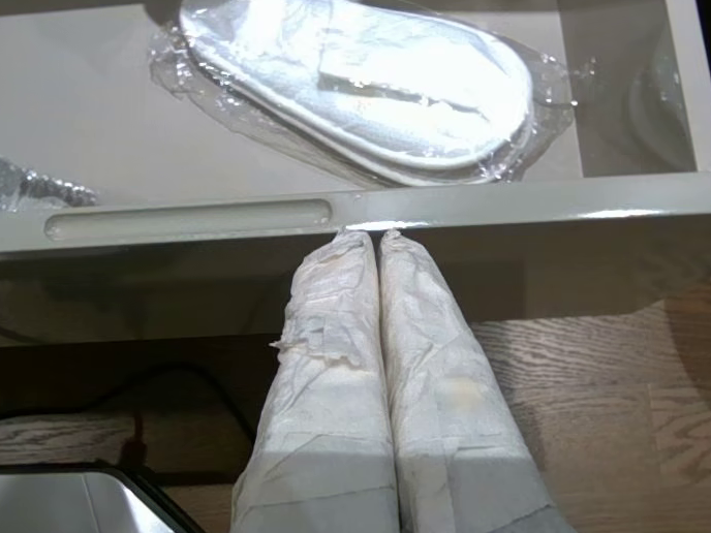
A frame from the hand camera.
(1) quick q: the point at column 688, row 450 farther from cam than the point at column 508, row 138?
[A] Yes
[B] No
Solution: A
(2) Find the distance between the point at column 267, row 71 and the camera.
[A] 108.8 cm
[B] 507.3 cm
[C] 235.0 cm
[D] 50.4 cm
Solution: D
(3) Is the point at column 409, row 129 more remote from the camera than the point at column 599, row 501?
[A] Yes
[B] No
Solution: B
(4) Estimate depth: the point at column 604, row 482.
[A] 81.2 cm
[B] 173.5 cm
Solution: A
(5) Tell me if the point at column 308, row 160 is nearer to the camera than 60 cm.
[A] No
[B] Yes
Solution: B
